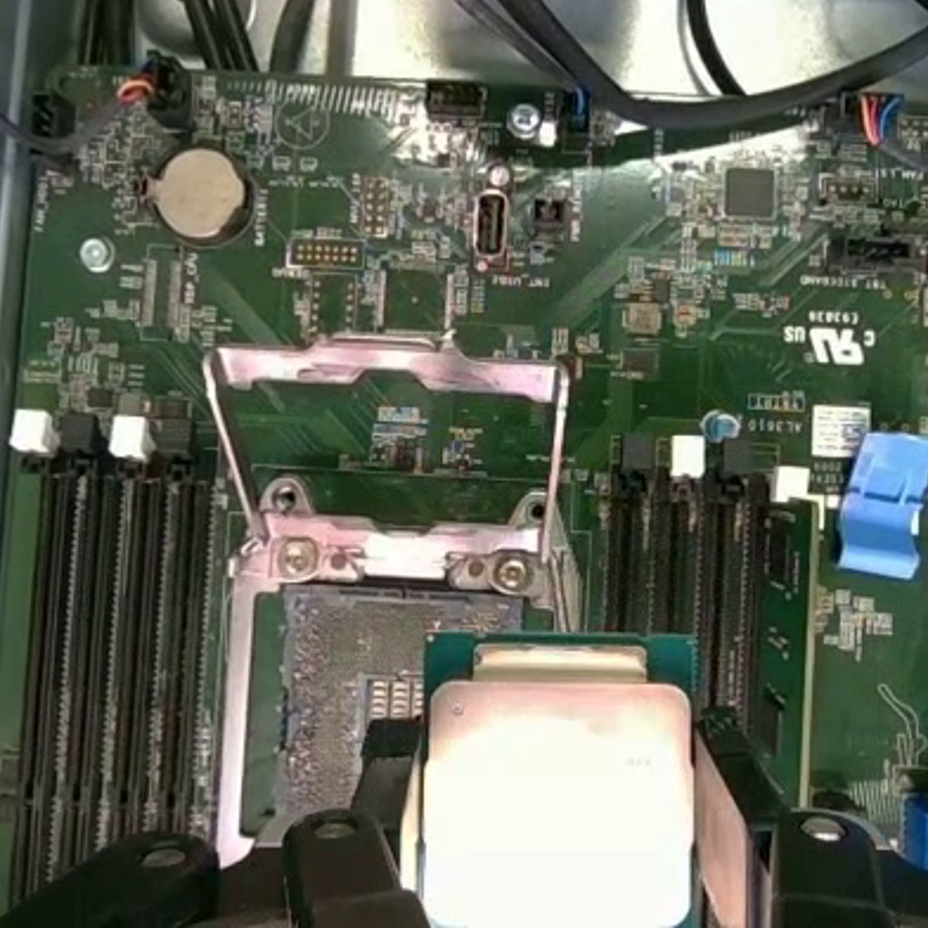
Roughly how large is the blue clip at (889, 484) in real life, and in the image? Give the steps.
Actual size ~ 3.0 cm
Edge pixels: (873, 575), (898, 435)
Size in the image = sqrt((898 - 873)**2 + (575 - 435)**2) = 142 px
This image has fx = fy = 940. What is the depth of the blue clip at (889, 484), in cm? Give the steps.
Depth = focal length * actual size / size in the image = 940 * 3.0 / 142 = 19.9 cm
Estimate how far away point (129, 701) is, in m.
0.202
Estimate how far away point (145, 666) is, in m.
0.202
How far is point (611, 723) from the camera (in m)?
0.147
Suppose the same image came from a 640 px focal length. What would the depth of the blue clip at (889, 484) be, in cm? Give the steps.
Depth = focal length * actual size / size in the image = 640 * 3.0 / 142 = 13.5 cm
